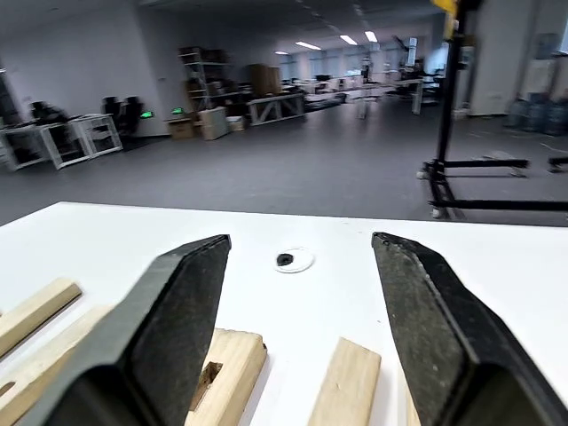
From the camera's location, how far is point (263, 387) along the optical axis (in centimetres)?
22.4

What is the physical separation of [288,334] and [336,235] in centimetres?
19.0

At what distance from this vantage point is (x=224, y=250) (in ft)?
0.319

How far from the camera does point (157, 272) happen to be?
0.066 metres

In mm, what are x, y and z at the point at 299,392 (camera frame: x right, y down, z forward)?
(8, 133, 216)

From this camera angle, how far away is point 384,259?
0.293 ft

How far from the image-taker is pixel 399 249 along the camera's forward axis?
0.077 metres

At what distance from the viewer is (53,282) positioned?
1.186ft

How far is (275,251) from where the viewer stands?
39.8cm

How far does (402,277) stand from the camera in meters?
0.076

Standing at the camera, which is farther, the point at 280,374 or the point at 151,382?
the point at 280,374

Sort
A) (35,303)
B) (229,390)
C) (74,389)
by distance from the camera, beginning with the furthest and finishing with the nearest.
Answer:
(35,303) > (229,390) > (74,389)

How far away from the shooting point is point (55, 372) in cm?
24.7

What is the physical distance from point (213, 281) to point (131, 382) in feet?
0.121

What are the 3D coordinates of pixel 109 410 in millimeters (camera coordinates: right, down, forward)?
(-34, 35, 51)

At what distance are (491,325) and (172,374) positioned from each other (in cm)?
7.0

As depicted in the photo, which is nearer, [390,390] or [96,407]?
[96,407]

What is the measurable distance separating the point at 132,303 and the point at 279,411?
19.4 centimetres

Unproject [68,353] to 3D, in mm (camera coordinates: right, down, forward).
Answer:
(-214, 123, 259)

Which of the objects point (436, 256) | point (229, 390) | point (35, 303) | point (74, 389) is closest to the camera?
point (74, 389)

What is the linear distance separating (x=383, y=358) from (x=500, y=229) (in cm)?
27.7

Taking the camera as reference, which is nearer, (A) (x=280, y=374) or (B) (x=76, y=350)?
(B) (x=76, y=350)

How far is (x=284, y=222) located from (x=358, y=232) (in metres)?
0.130
